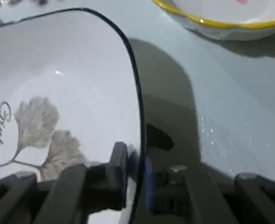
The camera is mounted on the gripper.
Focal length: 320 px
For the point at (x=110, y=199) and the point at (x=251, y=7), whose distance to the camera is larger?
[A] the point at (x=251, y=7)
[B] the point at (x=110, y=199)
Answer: [A] the point at (x=251, y=7)
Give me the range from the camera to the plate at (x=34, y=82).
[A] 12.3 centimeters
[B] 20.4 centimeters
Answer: [B] 20.4 centimeters
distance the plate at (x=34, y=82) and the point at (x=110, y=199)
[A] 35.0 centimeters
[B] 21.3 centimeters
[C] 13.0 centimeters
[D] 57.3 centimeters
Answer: [C] 13.0 centimeters
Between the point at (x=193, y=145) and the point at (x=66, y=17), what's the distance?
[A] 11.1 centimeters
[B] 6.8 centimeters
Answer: [A] 11.1 centimeters
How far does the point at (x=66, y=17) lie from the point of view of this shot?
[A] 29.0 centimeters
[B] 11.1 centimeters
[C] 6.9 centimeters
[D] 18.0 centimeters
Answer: [D] 18.0 centimeters
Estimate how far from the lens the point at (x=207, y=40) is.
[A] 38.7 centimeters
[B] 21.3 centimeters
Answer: [B] 21.3 centimeters
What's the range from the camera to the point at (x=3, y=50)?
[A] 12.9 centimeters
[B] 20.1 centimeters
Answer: [B] 20.1 centimeters
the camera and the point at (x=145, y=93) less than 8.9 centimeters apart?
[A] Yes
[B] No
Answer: [B] No
